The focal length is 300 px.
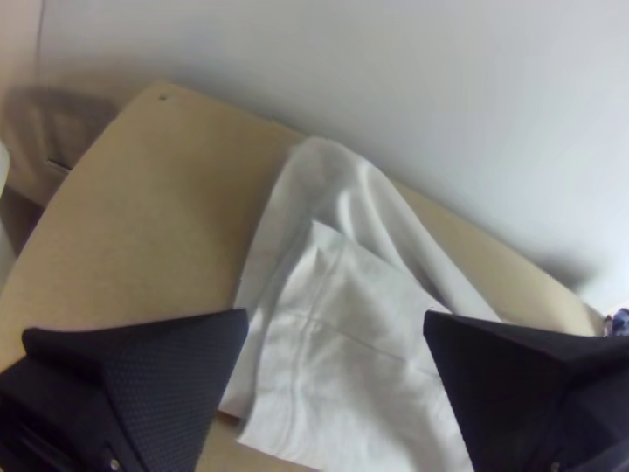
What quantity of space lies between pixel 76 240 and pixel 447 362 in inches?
8.28

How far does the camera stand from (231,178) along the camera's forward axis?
0.747 feet

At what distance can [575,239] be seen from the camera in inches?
19.31

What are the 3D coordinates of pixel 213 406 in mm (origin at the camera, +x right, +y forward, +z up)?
(-33, 81, -53)

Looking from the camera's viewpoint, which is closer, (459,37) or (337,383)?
(337,383)

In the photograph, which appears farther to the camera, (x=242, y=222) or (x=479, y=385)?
(x=242, y=222)

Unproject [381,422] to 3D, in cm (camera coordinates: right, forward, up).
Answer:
(4.4, 17.6, -12.9)

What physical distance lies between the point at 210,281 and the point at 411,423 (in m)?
0.173

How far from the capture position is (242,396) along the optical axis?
15.3 centimetres

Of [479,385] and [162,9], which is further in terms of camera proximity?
[162,9]

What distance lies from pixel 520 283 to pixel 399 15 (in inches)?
14.93

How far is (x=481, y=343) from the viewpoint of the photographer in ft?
0.224

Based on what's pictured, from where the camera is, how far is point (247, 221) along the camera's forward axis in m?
0.215

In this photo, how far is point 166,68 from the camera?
32.8 cm

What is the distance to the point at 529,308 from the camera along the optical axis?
1.095ft

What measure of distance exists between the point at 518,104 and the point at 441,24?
0.499 feet

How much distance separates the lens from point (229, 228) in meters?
0.205

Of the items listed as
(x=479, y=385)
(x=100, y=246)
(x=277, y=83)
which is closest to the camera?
(x=479, y=385)

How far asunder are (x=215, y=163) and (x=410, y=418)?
24.5 centimetres

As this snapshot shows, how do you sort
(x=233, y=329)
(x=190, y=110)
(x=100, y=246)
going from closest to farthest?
(x=233, y=329), (x=100, y=246), (x=190, y=110)

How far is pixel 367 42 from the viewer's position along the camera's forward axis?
0.936 ft

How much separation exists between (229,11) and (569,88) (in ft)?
1.437

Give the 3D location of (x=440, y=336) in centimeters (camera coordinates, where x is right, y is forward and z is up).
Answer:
(4.2, 9.1, -3.4)
